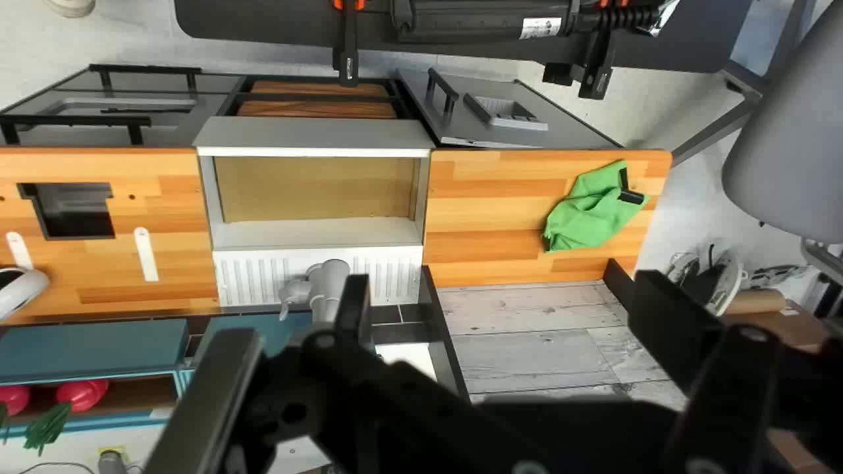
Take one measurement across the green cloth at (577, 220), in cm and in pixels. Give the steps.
Physical size ≈ 15.2 cm
Endpoints: (545, 247), (620, 186)
Size in the image = √((620 - 545)² + (247 - 186)²) = 97 px
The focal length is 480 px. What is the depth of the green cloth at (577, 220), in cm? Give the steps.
Distance from the camera = focal length × physical size / size in the image = 480 × 15.2 / 97 = 75.2 cm
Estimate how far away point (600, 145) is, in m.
0.809
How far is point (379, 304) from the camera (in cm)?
84.5
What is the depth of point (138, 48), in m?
1.079
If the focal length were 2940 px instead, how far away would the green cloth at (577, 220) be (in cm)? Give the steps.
Distance from the camera = focal length × physical size / size in the image = 2940 × 15.2 / 97 = 460.7 cm
